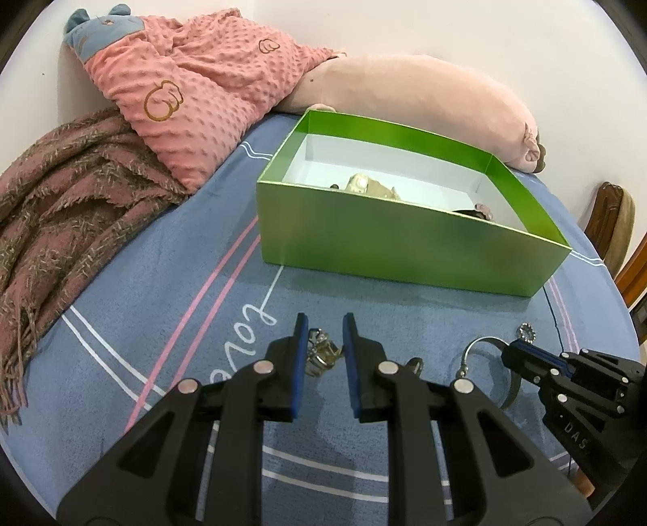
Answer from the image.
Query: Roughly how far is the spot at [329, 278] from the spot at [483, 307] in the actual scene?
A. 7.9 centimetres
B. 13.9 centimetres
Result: B
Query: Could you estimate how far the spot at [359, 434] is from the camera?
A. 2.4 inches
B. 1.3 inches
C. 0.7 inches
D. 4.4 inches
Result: D
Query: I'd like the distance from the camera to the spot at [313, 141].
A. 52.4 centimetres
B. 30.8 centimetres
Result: B
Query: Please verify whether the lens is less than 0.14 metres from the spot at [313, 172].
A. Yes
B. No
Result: B
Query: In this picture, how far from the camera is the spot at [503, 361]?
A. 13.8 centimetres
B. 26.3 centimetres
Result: A
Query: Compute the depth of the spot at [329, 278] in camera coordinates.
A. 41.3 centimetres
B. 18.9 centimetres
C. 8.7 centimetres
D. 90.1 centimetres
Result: B
